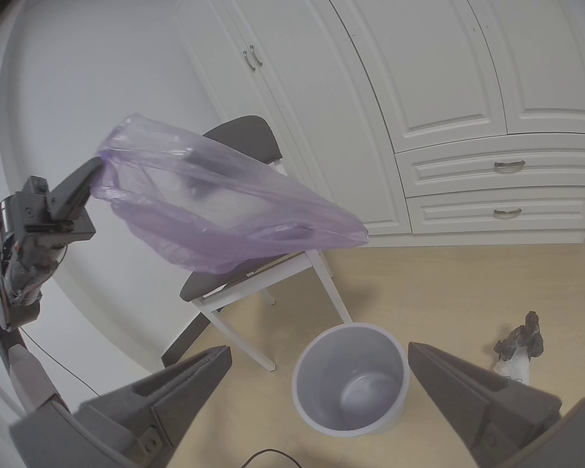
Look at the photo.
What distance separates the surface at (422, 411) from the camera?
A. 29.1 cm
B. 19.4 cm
A
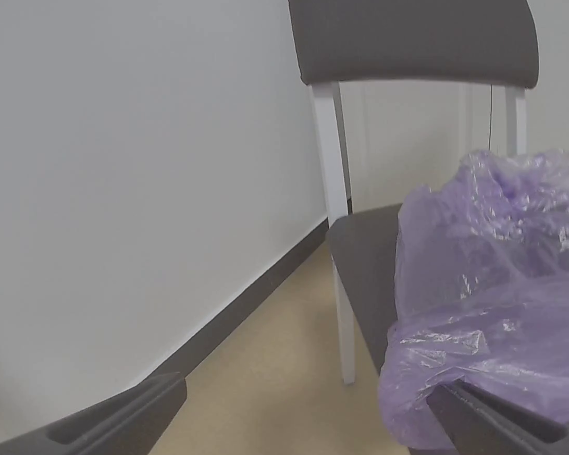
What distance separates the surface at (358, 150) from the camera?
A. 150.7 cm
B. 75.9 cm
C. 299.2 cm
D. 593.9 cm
B
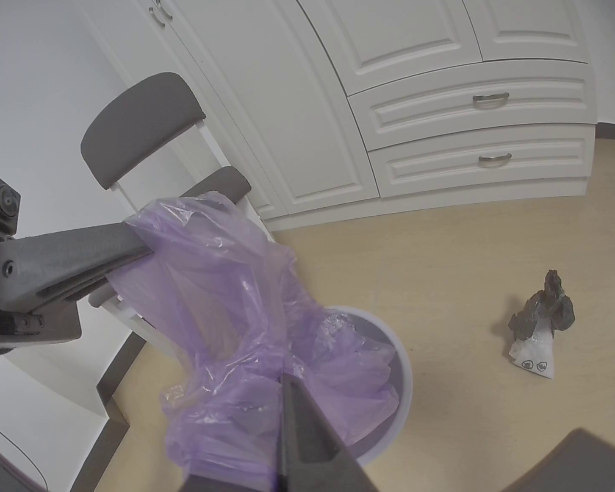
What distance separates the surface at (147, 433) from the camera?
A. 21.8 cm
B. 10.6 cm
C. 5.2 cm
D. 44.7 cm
D
